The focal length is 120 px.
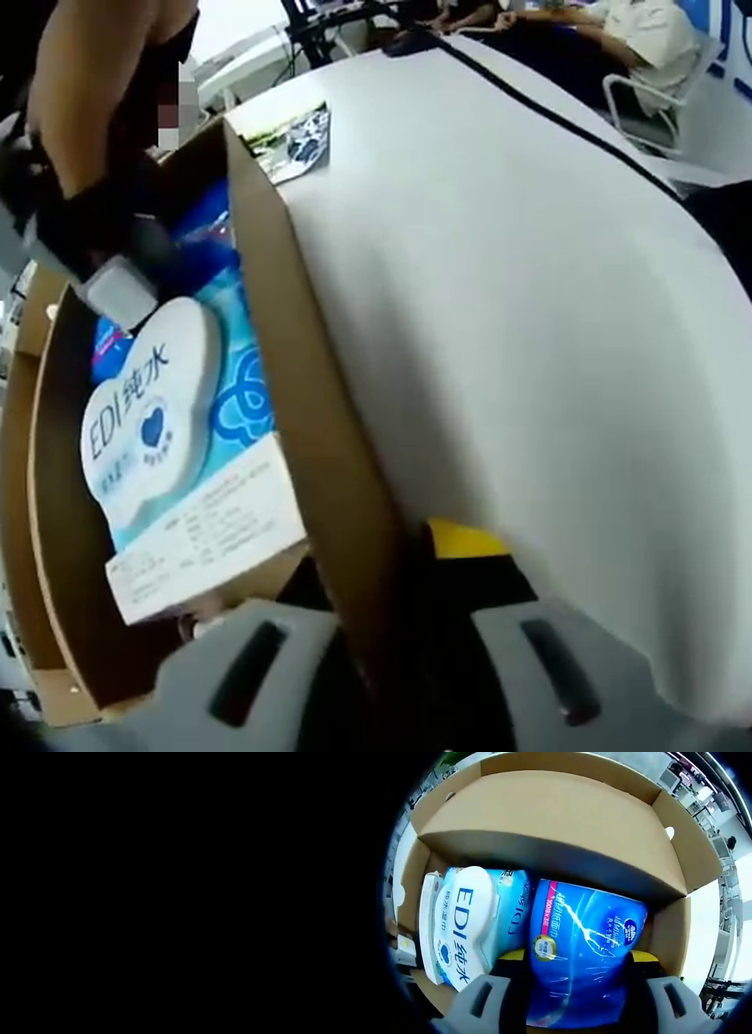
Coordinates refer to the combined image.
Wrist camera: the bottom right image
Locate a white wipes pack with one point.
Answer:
(464, 922)

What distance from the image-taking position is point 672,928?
70mm

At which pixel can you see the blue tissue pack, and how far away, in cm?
(581,952), 7.3 cm

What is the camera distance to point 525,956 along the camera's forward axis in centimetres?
8.1

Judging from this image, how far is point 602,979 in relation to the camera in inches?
2.99

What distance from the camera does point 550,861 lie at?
2.81 inches

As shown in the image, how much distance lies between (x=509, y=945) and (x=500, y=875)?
2.02 inches

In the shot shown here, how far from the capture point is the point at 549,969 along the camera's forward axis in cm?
7.3

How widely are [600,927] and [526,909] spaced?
5.3 cm

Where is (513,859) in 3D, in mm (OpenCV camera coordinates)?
(-40, -24, 74)

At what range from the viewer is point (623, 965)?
8.0cm

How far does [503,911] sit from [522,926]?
0.069 ft

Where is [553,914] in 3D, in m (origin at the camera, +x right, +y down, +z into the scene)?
(-0.011, 0.011, 0.073)

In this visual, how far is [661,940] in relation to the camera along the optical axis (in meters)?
0.078

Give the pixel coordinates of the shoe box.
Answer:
(552,816)

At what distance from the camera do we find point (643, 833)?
7.5 cm

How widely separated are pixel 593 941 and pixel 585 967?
0.068 ft
